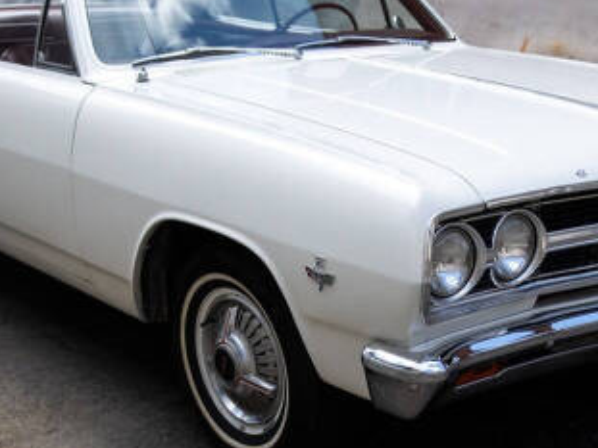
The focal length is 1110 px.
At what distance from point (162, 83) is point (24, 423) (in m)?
1.21

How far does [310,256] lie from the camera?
2.81m

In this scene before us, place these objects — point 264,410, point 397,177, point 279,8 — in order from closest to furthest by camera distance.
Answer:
point 397,177 → point 264,410 → point 279,8

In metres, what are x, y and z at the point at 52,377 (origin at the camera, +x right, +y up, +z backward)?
(-0.89, -0.56, -4.08)

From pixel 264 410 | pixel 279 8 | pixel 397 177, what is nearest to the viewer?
pixel 397 177

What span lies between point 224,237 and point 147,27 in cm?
109

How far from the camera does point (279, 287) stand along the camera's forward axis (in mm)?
2958

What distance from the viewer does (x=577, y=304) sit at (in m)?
2.96

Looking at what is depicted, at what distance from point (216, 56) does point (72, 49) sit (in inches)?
19.7

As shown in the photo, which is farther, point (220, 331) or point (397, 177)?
point (220, 331)

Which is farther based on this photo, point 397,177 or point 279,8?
point 279,8

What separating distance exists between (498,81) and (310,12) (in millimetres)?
902

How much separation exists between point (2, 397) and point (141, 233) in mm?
936

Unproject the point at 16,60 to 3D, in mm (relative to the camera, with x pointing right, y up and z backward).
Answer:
(-1074, 622, -4218)

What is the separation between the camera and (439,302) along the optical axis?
2.73 m

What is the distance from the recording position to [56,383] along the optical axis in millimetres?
4028

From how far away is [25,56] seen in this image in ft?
13.7

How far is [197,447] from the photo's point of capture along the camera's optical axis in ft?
11.7

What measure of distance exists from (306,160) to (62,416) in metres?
1.45

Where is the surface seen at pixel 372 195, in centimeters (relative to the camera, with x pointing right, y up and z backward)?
(18, 7, -268)

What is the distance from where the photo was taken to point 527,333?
9.17 feet

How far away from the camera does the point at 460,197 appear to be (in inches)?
104
